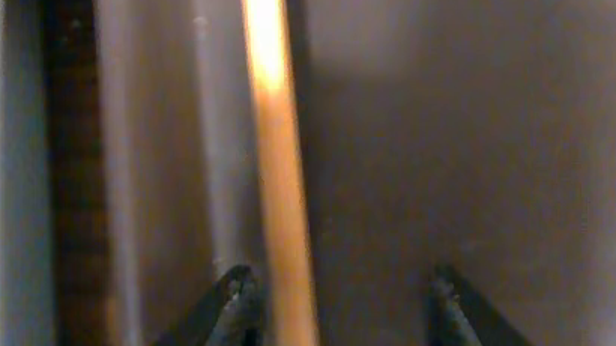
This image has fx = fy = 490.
how much do i slide the jaws over and up or down so they're lined up on the wooden chopstick
[meters]
0.011 meters to the left and 0.030 meters up, roughly.
How far ahead along the tool axis is the wooden chopstick from the TCP (meters)?
Estimated 0.016 meters.
